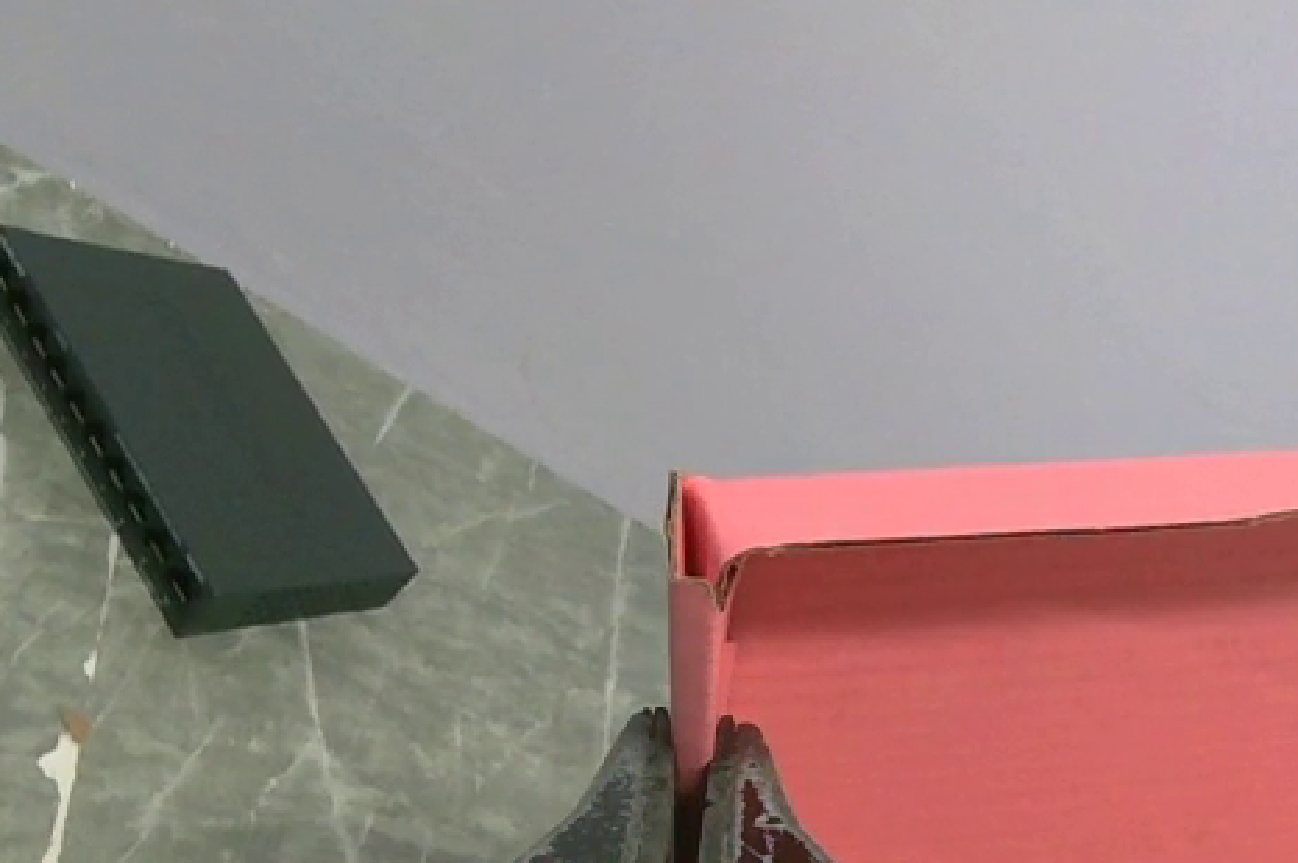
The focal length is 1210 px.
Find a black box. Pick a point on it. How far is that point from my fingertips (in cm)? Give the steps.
Where the fingertips would meet: pixel (708, 739), depth ~ 14.9 cm
Black box: pixel (188, 430), depth ~ 42.4 cm
Ahead = object depth - fingertip depth = 42.4 - 14.9 = 27.5 cm
Right of the fingertips ~ -19.6 cm
Down from the fingertips ~ -7.7 cm
Distance = sqrt(ahead**2 + right**2 + down**2) = sqrt(27.5**2 + (-19.6)**2 + (-7.7)**2) = 34.6 cm
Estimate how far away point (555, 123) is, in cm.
53.7
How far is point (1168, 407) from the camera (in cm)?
74.9
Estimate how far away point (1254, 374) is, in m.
0.745
